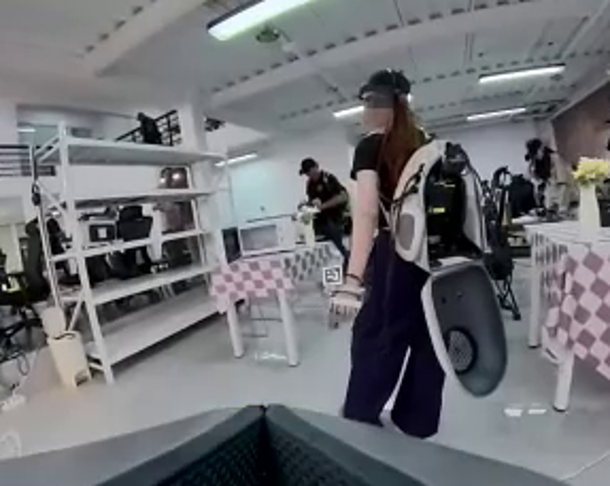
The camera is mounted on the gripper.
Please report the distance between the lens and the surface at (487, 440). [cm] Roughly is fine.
113 cm
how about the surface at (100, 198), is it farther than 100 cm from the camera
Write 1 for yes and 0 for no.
1
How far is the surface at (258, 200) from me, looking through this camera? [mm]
5627 mm
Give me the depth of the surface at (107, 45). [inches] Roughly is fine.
89 in
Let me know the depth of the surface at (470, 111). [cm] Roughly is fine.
502 cm
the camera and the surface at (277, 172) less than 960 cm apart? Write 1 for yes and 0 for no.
1
